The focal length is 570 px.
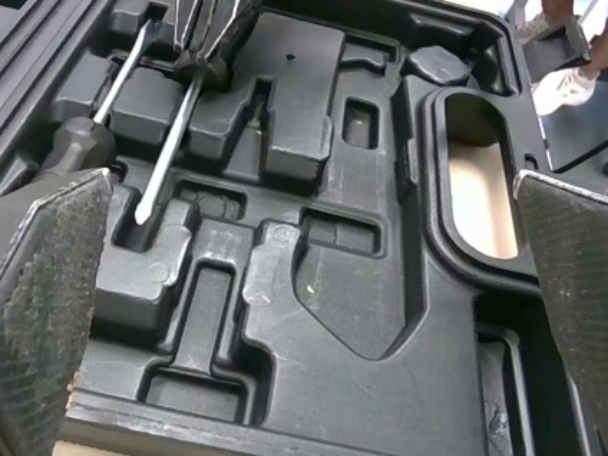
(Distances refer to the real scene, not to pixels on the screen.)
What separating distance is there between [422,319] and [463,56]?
6.31 inches

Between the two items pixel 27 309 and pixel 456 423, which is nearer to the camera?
pixel 27 309

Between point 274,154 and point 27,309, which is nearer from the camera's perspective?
point 27,309

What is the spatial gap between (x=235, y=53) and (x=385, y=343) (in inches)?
4.94

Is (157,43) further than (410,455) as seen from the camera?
Yes

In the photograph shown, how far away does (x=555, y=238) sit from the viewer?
90 millimetres

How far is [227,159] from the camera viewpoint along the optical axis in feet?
0.664

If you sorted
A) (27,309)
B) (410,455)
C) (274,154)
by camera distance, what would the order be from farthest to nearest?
(274,154)
(410,455)
(27,309)

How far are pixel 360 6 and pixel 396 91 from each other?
0.177 feet

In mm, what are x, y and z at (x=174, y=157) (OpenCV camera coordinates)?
(-43, -24, 186)

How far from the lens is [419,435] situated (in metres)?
0.144

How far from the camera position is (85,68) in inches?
7.94

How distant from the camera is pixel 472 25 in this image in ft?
0.877

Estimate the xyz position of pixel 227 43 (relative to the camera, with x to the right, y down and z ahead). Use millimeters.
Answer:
(-29, -68, 209)

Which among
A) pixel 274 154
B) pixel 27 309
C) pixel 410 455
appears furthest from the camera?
pixel 274 154

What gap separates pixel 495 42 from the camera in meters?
0.263

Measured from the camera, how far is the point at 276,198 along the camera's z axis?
0.657ft

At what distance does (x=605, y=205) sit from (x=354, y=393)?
0.288 ft

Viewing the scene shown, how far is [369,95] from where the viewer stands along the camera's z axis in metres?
0.247

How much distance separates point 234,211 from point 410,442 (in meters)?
0.098

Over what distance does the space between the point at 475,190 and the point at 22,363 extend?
0.196 m

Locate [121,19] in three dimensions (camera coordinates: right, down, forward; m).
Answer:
(-0.075, -0.085, 0.228)

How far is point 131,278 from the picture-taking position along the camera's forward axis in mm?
155
